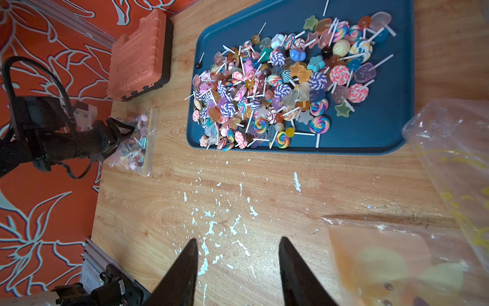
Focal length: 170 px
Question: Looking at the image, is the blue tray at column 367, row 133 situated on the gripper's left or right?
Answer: right

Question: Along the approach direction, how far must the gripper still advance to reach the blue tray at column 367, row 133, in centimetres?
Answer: 14.7 centimetres

